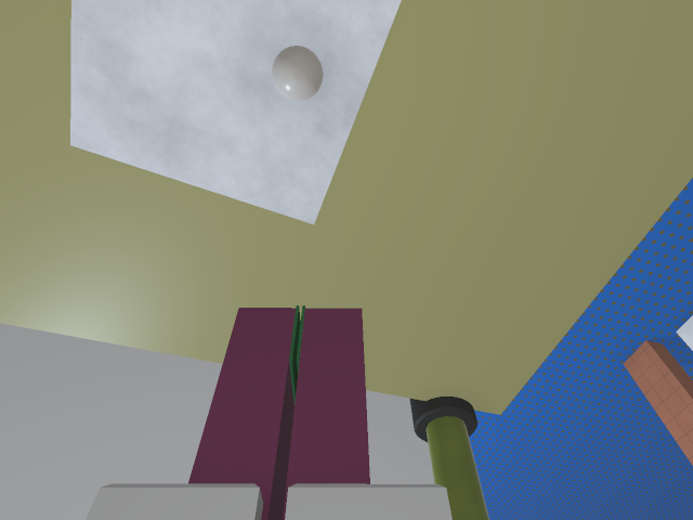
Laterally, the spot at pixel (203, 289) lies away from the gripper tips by fifteen centimetres to the left.
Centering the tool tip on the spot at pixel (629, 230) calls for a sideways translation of thirty centimetres to the right.
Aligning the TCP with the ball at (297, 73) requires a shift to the left.
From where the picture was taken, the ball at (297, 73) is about thirty-one centimetres away.
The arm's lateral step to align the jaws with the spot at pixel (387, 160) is five centimetres to the right.
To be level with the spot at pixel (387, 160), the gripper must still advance twenty-nine centimetres.
